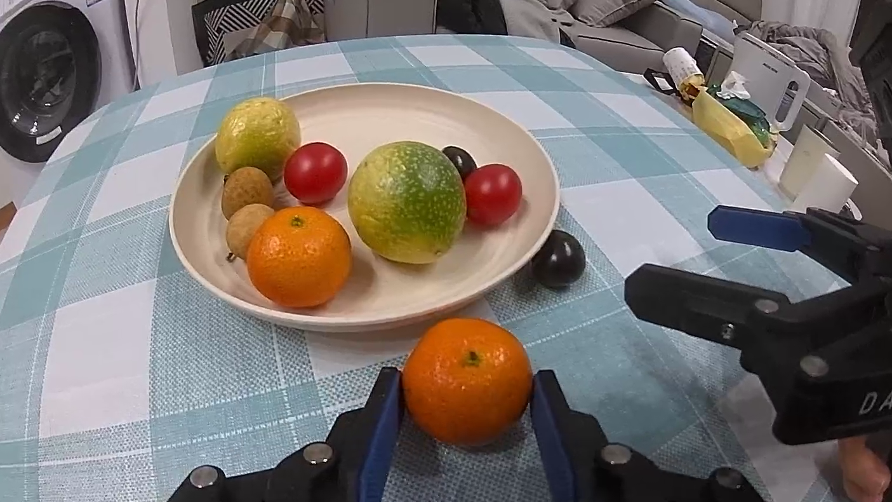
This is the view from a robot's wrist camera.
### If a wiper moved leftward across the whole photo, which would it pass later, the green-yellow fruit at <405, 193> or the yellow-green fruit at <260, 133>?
the yellow-green fruit

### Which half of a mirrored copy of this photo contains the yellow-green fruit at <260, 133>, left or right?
right

